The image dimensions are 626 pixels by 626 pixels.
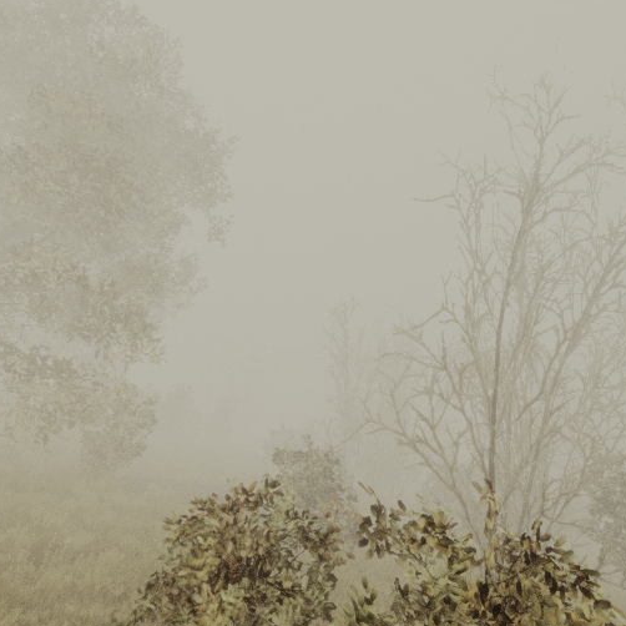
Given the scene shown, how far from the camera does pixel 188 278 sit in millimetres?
17372

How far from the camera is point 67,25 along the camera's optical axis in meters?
12.1

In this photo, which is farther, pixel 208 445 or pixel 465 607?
pixel 208 445

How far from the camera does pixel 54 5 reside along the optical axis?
12226 millimetres

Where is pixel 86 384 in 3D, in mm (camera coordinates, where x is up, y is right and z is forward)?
(-4302, -13671, 25922)

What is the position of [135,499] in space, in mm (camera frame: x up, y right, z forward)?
(-4967, -4688, 11422)

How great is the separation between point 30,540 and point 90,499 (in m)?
3.65

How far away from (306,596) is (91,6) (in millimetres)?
16455

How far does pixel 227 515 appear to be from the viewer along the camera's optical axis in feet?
13.8

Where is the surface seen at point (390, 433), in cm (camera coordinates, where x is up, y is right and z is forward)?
(-714, 479, 2393)

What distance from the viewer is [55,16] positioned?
11.9 m

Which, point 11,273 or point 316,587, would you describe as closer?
point 316,587

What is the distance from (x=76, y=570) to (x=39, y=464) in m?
8.40

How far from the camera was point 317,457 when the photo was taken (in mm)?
11730

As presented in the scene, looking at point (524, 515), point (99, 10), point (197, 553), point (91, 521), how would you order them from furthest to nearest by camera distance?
point (99, 10), point (524, 515), point (91, 521), point (197, 553)

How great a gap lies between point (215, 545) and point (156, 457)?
1727 cm

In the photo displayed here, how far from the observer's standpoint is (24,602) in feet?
18.9

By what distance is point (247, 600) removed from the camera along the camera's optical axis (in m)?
3.77

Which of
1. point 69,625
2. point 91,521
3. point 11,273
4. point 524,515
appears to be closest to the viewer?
point 69,625

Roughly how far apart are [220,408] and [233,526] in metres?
35.0

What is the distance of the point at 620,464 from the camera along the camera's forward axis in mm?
10882

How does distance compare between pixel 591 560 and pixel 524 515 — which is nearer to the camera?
pixel 524 515
